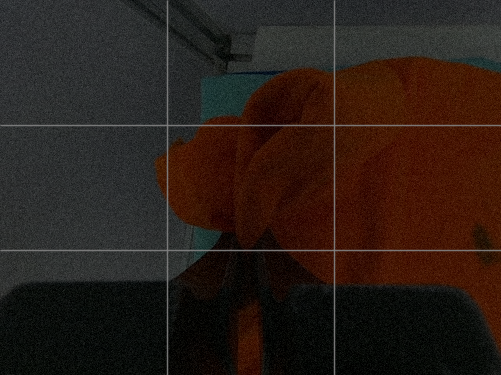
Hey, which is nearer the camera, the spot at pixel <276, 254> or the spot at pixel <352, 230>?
The spot at pixel <276, 254>
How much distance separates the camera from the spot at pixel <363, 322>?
30 millimeters
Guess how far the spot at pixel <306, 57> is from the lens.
285 millimeters
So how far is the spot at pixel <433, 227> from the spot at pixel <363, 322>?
163 millimeters
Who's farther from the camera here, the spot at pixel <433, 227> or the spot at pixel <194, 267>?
The spot at pixel <433, 227>
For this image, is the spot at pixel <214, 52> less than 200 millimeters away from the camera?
No
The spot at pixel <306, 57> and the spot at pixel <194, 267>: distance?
258 millimeters
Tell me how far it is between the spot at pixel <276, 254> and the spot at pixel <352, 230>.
80 millimeters
